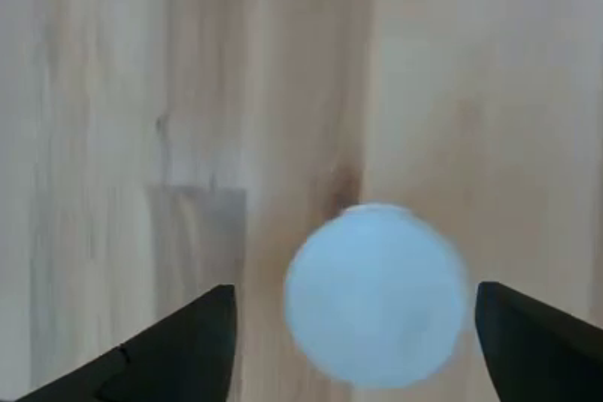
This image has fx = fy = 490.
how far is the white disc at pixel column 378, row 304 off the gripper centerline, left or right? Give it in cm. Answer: Right: 0.6 centimetres
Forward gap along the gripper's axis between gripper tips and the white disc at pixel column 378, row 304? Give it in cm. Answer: 0.9 centimetres
